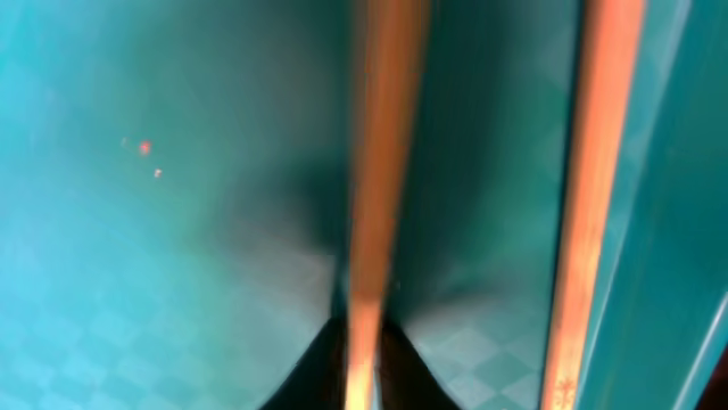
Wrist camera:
[request] distance the surface at [524, 392] and the surface at [498, 134]
Answer in mm. Reply in plain English.
[reply] Straight-line distance, the surface at [524, 392] to the surface at [498, 134]: 73 millimeters.
[request] Report the depth value at the surface at [539, 181]. Answer in mm. Use a full sentence.
[reply] The surface at [539, 181] lies at roughly 72 millimeters from the camera.
[request] Can you tell if the surface at [174, 52] is more than 130 millimeters away from the camera? Return a boolean.
[reply] False
[request] Given the surface at [129, 63] and the surface at [524, 392], return the one closer to the camera. Use a full sentence.
[reply] Of the surface at [129, 63] and the surface at [524, 392], the lower depth value goes to the surface at [129, 63].
[request] How far does the surface at [51, 65] lie from the point of view of this shot in mm? Use a full sentence.
[reply] The estimated depth of the surface at [51, 65] from the camera is 70 millimeters.
[request] Tell me the distance from the viewpoint to the surface at [353, 308]. Answer in mm. Use a full sentence.
[reply] The surface at [353, 308] lies at roughly 87 millimeters from the camera.
[request] I need to know if the surface at [498, 134] is closer than 40 millimeters to the camera. Return a boolean.
[reply] False
